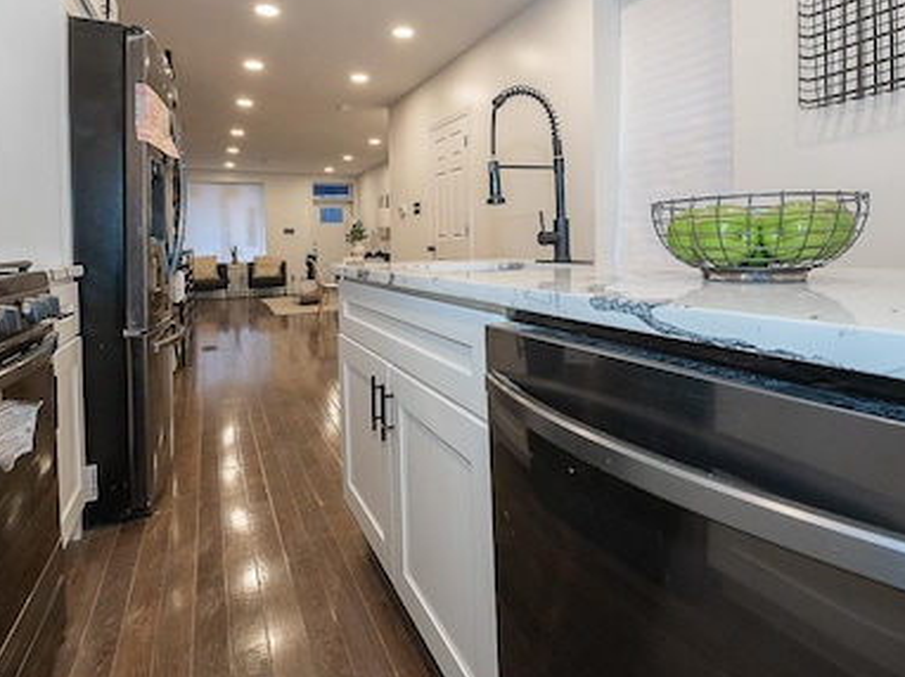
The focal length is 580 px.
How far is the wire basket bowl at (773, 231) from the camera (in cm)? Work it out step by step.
Edge pixels: (652, 227), (868, 218)
Real size ≈ 31.1 cm
Size in pixels = √((868 − 652)² + (227 − 218)²) = 216 px
Depth = focal length × real size / size in pixels = 580 × 31.1 / 216 = 83.5 cm
